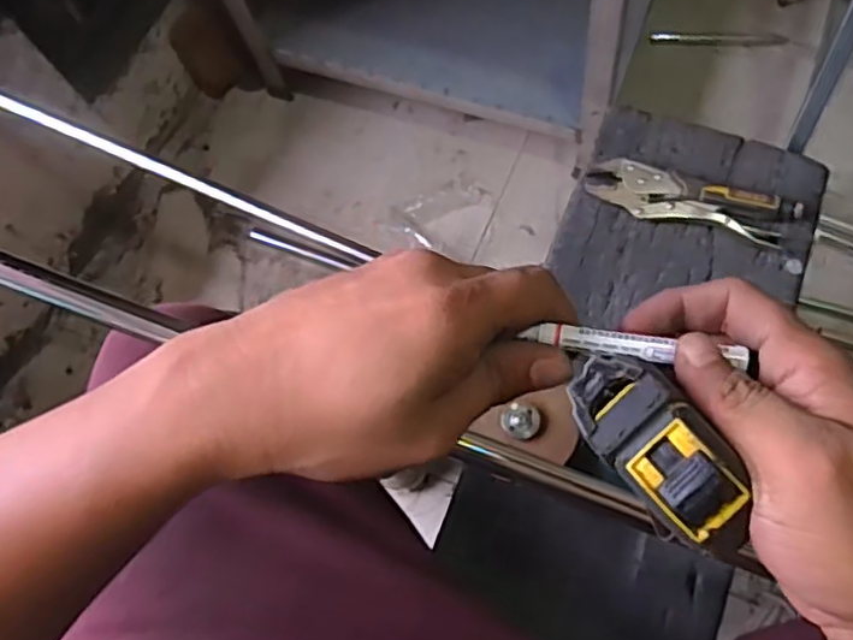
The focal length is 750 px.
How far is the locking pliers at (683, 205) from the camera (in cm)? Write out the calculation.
Opposite edges: (588, 169), (809, 224)
Actual size across the view ≈ 23.6 cm
Apparent size = √((809 − 588)² + (224 − 169)²) = 228 px
Distance = focal length × actual size / apparent size = 750 × 23.6 / 228 = 77.6 cm
